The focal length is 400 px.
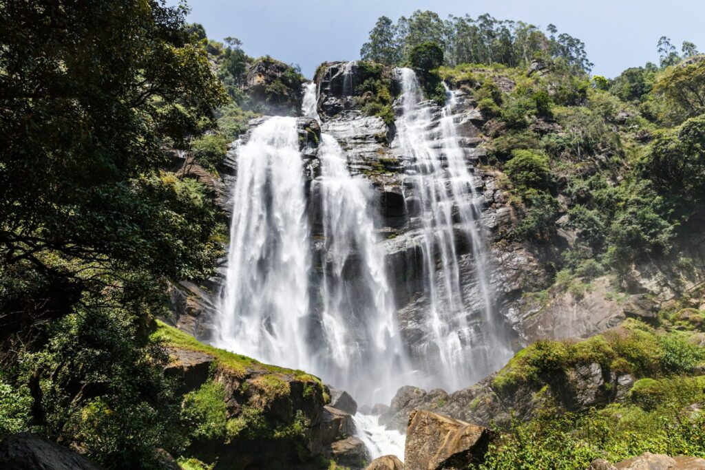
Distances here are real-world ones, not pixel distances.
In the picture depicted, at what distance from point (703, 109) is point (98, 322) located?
134 ft

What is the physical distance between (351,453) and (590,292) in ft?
57.9

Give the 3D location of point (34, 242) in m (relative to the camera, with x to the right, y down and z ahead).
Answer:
(-5.72, 0.14, 7.26)

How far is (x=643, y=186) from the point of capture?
26.1 meters

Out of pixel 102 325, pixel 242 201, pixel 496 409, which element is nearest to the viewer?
pixel 102 325

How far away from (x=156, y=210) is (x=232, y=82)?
52824 millimetres

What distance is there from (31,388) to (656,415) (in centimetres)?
1545

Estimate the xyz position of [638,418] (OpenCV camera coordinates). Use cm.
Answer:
(851, 547, 1199)

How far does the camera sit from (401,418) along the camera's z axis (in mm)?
18203

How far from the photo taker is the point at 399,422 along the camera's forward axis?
710 inches

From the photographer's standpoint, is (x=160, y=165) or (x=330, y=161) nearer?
(x=160, y=165)

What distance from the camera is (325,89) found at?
146 ft

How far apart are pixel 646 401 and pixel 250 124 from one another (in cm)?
3342

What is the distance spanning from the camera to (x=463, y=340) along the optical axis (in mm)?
24578

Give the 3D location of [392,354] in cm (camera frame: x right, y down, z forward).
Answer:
(246, 729, 2467)

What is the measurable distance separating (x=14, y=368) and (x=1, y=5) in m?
5.59

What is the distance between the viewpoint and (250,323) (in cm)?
2275

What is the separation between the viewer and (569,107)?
136ft

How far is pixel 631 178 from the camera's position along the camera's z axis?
28.9 metres

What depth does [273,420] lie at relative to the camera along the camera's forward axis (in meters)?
12.4

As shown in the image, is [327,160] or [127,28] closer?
[127,28]

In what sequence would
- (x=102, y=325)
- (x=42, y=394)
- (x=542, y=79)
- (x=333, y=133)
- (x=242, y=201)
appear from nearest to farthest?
(x=42, y=394), (x=102, y=325), (x=242, y=201), (x=333, y=133), (x=542, y=79)

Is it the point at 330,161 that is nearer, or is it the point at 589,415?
the point at 589,415
